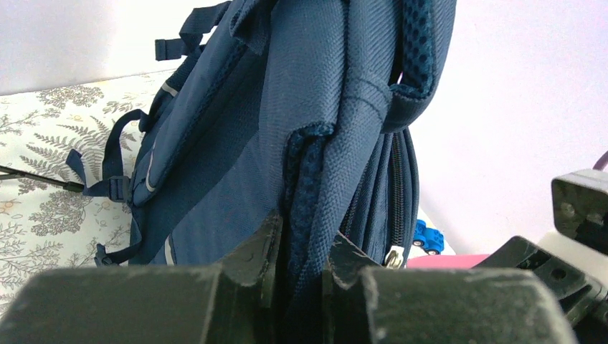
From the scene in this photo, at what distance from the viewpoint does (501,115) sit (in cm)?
64.4

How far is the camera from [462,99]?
67.8 cm

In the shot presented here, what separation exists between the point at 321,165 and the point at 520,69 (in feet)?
2.228

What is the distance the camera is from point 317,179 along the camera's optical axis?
9.8 cm

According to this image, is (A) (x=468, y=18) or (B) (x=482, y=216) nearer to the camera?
(A) (x=468, y=18)

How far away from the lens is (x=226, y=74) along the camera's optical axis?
0.595 ft

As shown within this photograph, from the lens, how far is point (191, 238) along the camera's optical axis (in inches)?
8.83

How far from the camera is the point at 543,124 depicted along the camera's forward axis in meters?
0.607

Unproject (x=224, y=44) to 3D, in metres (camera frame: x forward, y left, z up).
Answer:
(0.176, 0.046, 0.075)

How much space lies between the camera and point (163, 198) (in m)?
0.281

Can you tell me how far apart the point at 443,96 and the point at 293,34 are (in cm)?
67.8

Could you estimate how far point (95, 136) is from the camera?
44.8cm

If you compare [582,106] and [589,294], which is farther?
[582,106]

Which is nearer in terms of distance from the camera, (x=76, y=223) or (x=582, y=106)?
(x=76, y=223)

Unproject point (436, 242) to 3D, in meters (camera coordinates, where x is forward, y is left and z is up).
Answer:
(0.708, -0.301, -0.155)

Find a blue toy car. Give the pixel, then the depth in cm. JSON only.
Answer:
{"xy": [429, 237], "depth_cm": 70.9}

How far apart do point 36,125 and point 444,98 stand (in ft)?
2.453

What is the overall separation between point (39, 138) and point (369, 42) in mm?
487
